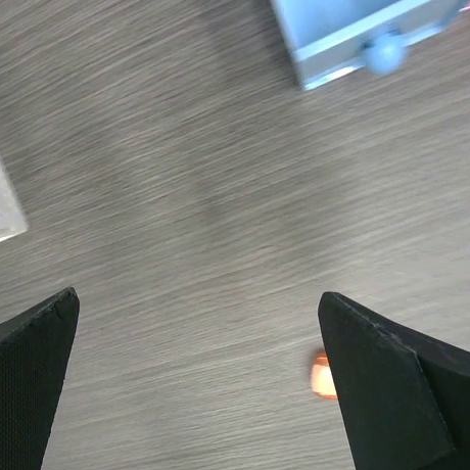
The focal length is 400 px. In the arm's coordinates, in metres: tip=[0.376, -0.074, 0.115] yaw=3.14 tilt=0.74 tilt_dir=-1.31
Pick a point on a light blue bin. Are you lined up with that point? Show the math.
Light blue bin: pixel (334, 38)
Where the gripper would land if it went straight down: (241, 251)
Error right in the image ≈ 0.045 m
Error up in the image ≈ 0.094 m
Image right, in the arm's axes = (cos(yaw), sin(yaw)) = (cos(3.14), sin(3.14)) = (-1.000, 0.002)
Image up, in the arm's axes = (-sin(yaw), cos(yaw)) = (-0.002, -1.000)
Move = error right × image right + error up × image up = 0.045 × (-1.000, 0.002) + 0.094 × (-0.002, -1.000) = (-0.045, -0.094) m
Goal = tip + move = (0.376, -0.074) + (-0.045, -0.094) = (0.331, -0.168) m
Length of the move = √((-0.045)² + (-0.094)²) = 0.104 m
Lined up (within 0.02 m)? 0.104 ≥ 0.02, so no
